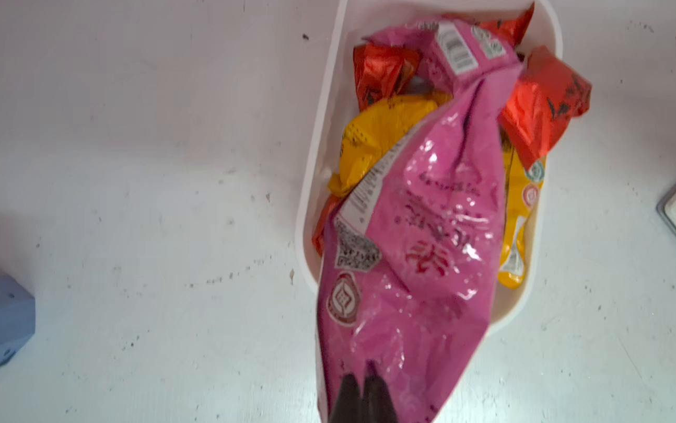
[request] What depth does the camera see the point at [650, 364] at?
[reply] 29.5cm
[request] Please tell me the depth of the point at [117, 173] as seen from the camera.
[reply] 28.3cm
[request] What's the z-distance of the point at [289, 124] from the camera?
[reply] 29.2cm
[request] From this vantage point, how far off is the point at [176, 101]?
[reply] 28.9cm
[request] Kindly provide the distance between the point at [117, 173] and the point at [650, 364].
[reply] 47.1cm
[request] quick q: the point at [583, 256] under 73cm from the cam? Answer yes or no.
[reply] yes
